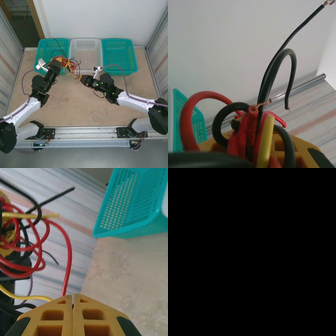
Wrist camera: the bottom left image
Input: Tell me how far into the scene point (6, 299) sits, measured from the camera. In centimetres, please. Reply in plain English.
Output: The depth of point (6, 299) is 18.9 centimetres.
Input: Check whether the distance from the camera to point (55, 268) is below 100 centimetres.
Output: Yes
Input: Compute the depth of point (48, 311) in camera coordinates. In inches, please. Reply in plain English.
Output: Looking through the camera, point (48, 311) is about 2.8 inches away.
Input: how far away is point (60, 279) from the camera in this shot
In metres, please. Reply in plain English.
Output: Point (60, 279) is at a depth of 0.682 metres.
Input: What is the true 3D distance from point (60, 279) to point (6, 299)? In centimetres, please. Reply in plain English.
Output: The distance of point (60, 279) from point (6, 299) is about 49.9 centimetres.
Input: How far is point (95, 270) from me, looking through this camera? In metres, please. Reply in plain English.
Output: Point (95, 270) is at a depth of 0.598 metres.
